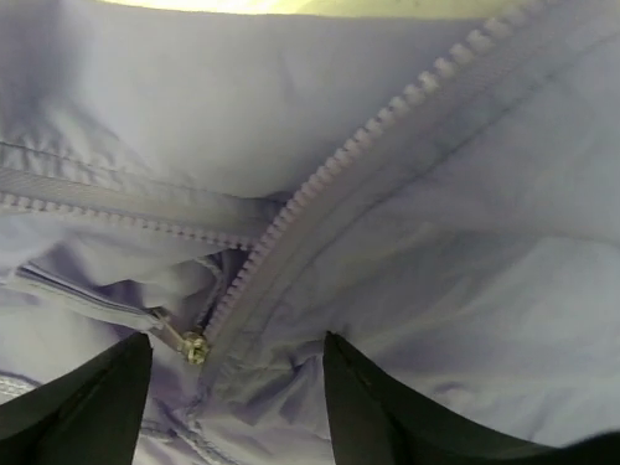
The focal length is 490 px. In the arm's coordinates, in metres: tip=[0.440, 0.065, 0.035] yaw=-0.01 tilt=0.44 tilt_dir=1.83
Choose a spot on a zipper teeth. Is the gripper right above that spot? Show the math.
Zipper teeth: at (520, 15)
Spot straight below the gripper: (242, 328)
Error right in the picture: about 0.066 m
Error up in the picture: about 0.090 m
Picture right, in the arm's axes = (cos(yaw), sin(yaw)) = (cos(-0.01), sin(-0.01)) = (1.000, -0.010)
Picture up, in the arm's axes = (-sin(yaw), cos(yaw)) = (0.010, 1.000)
Move = error right * picture right + error up * picture up = 0.066 * (1.000, -0.010) + 0.090 * (0.010, 1.000) = (0.067, 0.089) m
Target = tip + move = (0.440, 0.065) + (0.067, 0.089) = (0.507, 0.154) m
Length of the move = sqrt(0.067^2 + 0.089^2) = 0.111 m
Lined up (within 0.02 m)? 0.111 >= 0.02, so no
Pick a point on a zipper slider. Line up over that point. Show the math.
Zipper slider: at (191, 346)
Spot straight below the gripper: (242, 328)
Error right in the picture: about -0.017 m
Error up in the picture: about -0.007 m
Picture right, in the arm's axes = (cos(yaw), sin(yaw)) = (cos(-0.01), sin(-0.01)) = (1.000, -0.010)
Picture up, in the arm's axes = (-sin(yaw), cos(yaw)) = (0.010, 1.000)
Move = error right * picture right + error up * picture up = -0.017 * (1.000, -0.010) + (-0.007) * (0.010, 1.000) = (-0.017, -0.007) m
Target = tip + move = (0.440, 0.065) + (-0.017, -0.007) = (0.423, 0.058) m
Length of the move = sqrt((-0.017)^2 + (-0.007)^2) = 0.018 m
Lined up before the move (within 0.02 m)? 0.018 < 0.02, so yes
